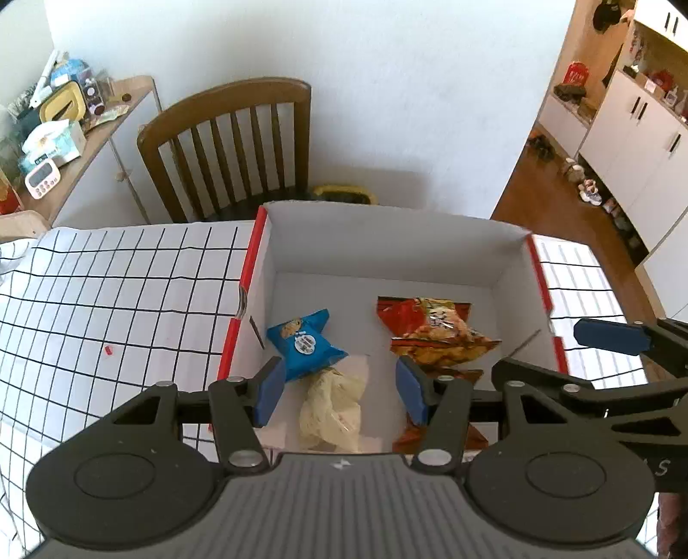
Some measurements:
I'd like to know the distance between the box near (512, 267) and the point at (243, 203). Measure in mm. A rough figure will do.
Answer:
796 mm
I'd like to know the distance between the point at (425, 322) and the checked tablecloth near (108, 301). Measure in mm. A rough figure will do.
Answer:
390 mm
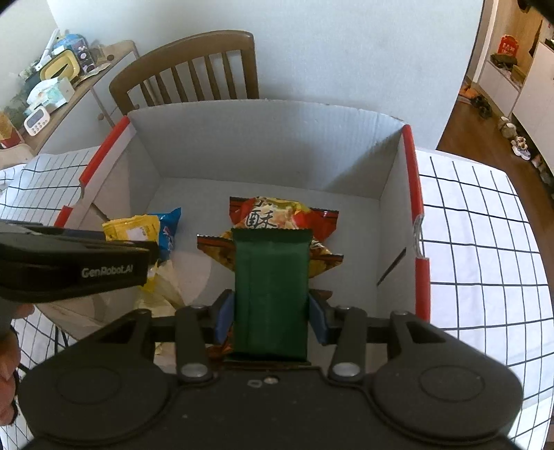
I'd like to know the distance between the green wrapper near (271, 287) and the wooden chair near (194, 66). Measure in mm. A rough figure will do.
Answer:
817 mm
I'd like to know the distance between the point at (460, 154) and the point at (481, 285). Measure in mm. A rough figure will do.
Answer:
1634 mm
